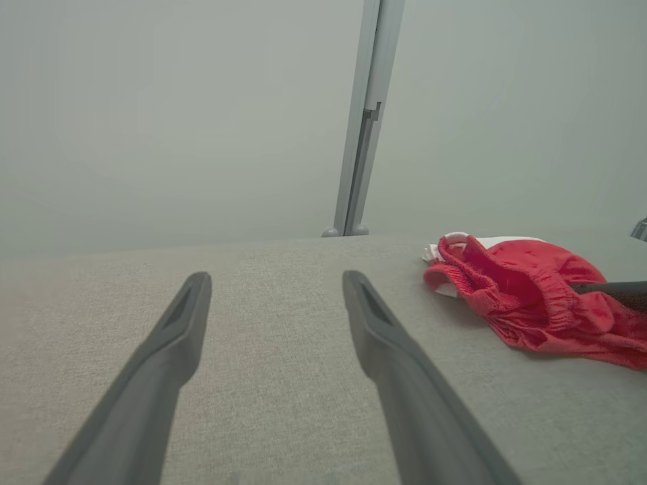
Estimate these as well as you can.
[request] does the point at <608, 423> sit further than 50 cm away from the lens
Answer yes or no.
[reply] No.
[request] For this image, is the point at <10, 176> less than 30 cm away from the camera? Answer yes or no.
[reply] No.
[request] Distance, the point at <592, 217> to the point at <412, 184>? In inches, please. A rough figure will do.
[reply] Roughly 22 in.
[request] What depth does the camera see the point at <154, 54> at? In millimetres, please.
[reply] Roughly 471 mm.
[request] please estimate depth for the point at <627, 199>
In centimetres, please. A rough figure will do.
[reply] Roughly 96 cm.
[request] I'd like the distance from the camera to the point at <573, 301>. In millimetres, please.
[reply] Roughly 243 mm.
